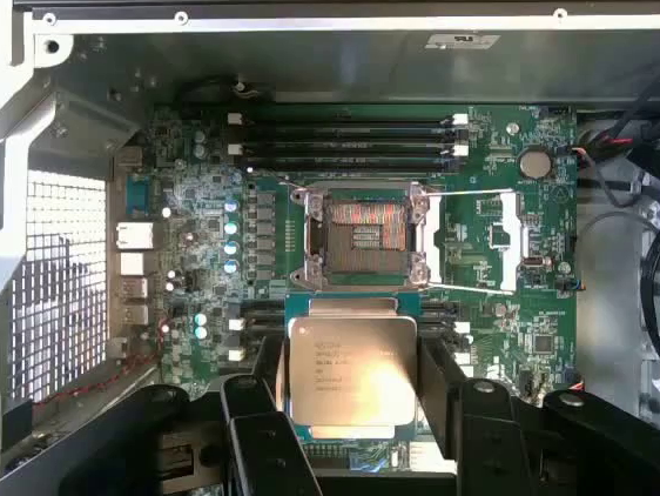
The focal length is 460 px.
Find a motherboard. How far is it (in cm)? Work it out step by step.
Position in the image: (338, 228)
Edges: (120, 286), (577, 289)
Size in pixels = √((577 − 120)² + (289 − 286)²) = 457 px
Physical size ≈ 30.0 cm
Depth = focal length × physical size ÷ size in pixels = 460 × 30.0 ÷ 457 = 30.2 cm
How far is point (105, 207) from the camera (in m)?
0.287
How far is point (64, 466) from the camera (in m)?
0.077
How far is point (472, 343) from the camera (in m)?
0.314
